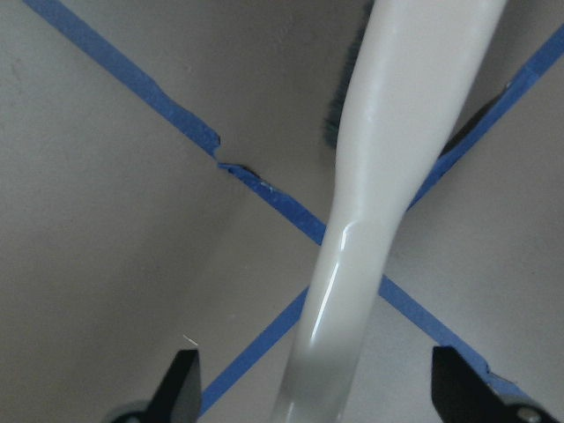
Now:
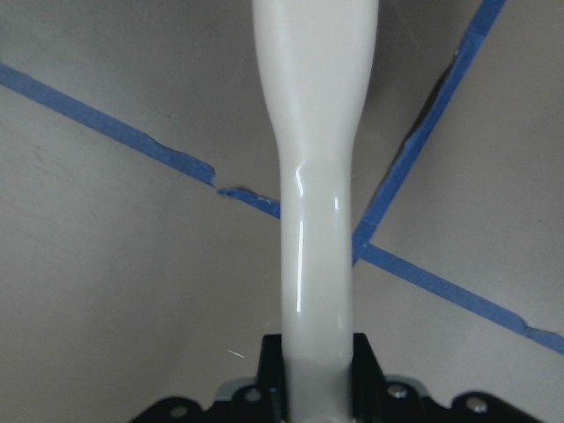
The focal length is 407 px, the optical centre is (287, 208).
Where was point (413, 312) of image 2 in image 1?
[386, 336]
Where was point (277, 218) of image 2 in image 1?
[275, 208]
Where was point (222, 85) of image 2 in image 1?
[254, 48]
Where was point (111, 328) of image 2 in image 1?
[56, 285]
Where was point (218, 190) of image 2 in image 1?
[219, 164]
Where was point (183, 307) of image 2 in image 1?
[146, 281]
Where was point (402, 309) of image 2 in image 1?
[376, 331]
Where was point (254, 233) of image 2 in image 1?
[245, 219]
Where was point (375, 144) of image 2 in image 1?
hidden
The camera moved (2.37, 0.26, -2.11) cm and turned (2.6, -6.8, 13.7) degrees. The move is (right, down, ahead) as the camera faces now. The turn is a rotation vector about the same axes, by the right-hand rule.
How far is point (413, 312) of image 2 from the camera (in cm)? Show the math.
Match in image 1: (386, 336)
Lens distortion: small
Without the rotation = (386, 336) rotated by (-2.6, 6.8, -13.7) degrees = (472, 328)
Parallax in x = 472 - 413 = 59 px
Pixels from centre = 472 - 287 = 185 px
Depth = (focal length * move right - pixels from centre * move ahead) / parallax = (407 * 2.37 - 185 * (-2.11)) / 59 = (964.59 - (-390.35)) / 59 = 1354.94 / 59 = 23.0 cm
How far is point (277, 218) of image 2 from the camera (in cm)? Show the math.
Match in image 1: (275, 208)
Lens distortion: small
Without the rotation = (275, 208) rotated by (-2.6, 6.8, -13.7) degrees = (326, 223)
Parallax in x = 326 - 277 = 49 px
Pixels from centre = 326 - 287 = 39 px
Depth = (focal length * move right - pixels from centre * move ahead) / parallax = (407 * 2.37 - 39 * (-2.11)) / 49 = (964.59 - (-82.29)) / 49 = 1046.88 / 49 = 21.4 cm
